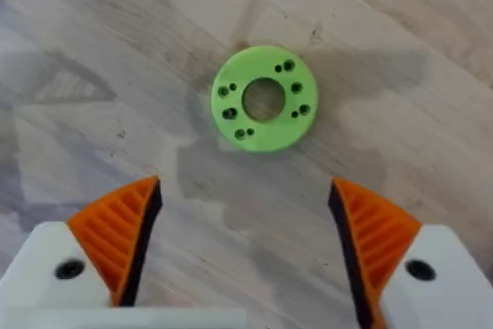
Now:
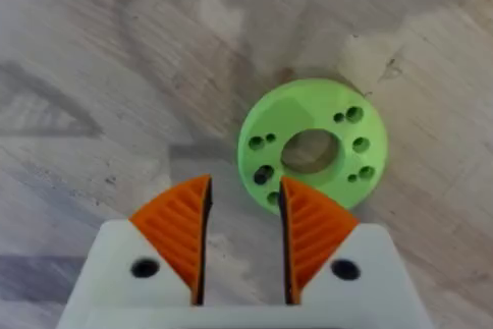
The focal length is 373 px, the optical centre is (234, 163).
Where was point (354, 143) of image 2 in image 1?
[292, 87]
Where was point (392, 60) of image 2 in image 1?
[314, 31]
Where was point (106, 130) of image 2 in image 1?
[118, 95]
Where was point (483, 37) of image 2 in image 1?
[373, 11]
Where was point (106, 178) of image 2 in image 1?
[118, 134]
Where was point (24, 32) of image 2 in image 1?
[66, 28]
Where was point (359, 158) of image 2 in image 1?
[297, 98]
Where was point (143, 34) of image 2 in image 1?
[144, 24]
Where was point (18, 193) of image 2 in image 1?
[54, 149]
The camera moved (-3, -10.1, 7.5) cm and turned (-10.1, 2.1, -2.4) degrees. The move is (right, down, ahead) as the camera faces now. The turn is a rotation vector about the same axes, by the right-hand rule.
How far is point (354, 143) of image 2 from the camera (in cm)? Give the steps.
Match in image 1: (292, 87)
Lens distortion: small
Without the rotation = (292, 87) rotated by (10.1, -2.1, 2.4) degrees = (285, 18)
Shift in y = 18 - 143 = -125 px
Pixels from centre = 18 - 163 = -145 px
Depth = (focal length * move down - pixels from centre * move ahead) / shift = (373 * (-10.1) - (-145) * 7.5) / (-125) = (-3767.3 - (-1087.5)) / (-125) = -2679.8 / (-125) = 21.4 cm
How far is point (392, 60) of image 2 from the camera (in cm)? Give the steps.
Match in image 1: (314, 31)
Lens distortion: small
Without the rotation = (314, 31) rotated by (10.1, -2.1, 2.4) degrees = (313, -44)
Shift in y = -44 - 60 = -104 px
Pixels from centre = -44 - 163 = -207 px
Depth = (focal length * move down - pixels from centre * move ahead) / shift = (373 * (-10.1) - (-207) * 7.5) / (-104) = (-3767.3 - (-1552.5)) / (-104) = -2214.8 / (-104) = 21.3 cm
